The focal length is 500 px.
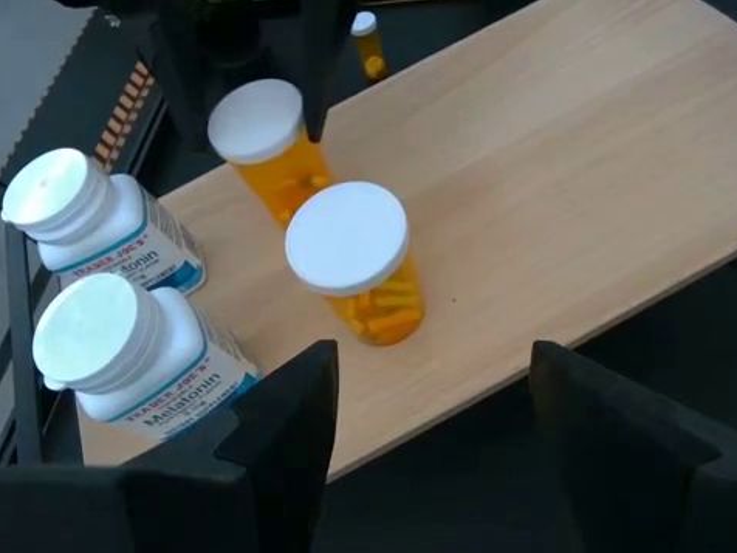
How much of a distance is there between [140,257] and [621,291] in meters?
0.213

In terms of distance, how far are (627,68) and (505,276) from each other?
0.470 feet

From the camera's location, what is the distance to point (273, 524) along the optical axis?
66 millimetres

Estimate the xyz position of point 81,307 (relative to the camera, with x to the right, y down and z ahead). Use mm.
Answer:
(-95, 10, 168)

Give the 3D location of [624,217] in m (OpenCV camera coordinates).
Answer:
(0.117, -0.027, 0.225)

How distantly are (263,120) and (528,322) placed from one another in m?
0.143

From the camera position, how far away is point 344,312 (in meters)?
0.203

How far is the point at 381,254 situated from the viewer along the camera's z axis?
17.1 centimetres

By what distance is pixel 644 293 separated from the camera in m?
0.205

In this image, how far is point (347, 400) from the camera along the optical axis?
215mm

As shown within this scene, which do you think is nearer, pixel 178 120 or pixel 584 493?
pixel 584 493

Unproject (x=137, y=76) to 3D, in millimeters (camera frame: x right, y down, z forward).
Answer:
(-1004, -867, 2205)

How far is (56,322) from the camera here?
0.166 m

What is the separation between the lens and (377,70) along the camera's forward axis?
51.7 cm

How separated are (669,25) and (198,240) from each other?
0.290 metres

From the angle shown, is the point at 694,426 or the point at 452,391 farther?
the point at 452,391

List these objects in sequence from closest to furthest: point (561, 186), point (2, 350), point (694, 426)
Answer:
point (694, 426) → point (561, 186) → point (2, 350)

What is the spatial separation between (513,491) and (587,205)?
0.188m

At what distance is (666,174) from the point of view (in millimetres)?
230

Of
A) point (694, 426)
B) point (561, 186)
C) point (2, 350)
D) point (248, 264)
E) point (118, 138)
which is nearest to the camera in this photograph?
point (694, 426)

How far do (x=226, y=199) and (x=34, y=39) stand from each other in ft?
9.789

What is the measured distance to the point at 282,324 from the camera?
0.242m
